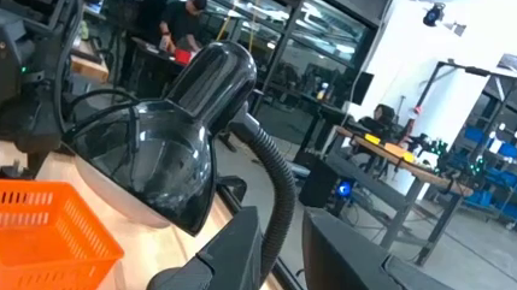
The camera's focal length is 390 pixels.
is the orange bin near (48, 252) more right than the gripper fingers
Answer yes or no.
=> No.
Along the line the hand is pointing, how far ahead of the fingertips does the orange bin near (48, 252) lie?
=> Around 26.2 cm forward.
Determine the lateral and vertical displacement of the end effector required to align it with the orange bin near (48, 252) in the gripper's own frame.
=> Go 22.8 cm left and 18.3 cm down.
